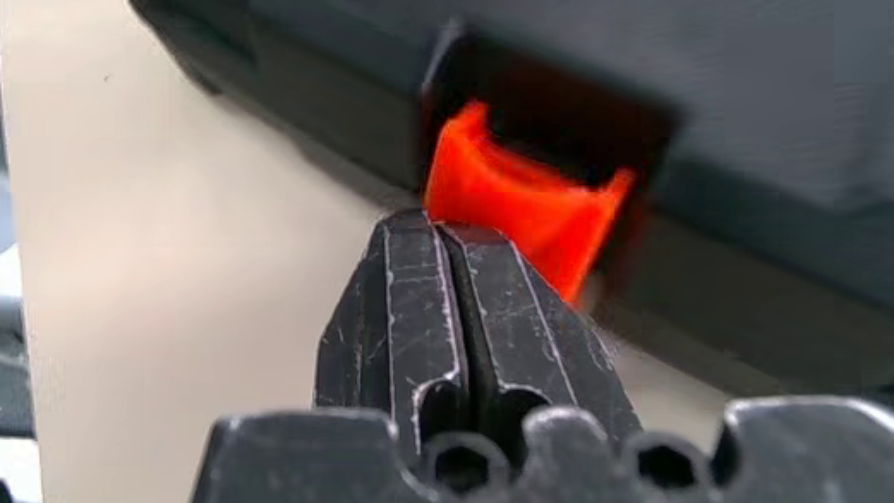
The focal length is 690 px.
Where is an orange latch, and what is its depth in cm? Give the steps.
Position in the image: (556, 218)
Edge pixels: (434, 156), (604, 238)
Size in pixels = √((604 - 434)² + (238 - 156)²) = 189 px
Actual size ≈ 2.9 cm
Depth = focal length · actual size / size in pixels = 690 · 2.9 / 189 = 10.6 cm
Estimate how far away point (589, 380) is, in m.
0.064
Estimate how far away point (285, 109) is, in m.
0.147
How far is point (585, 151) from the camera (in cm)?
10.6
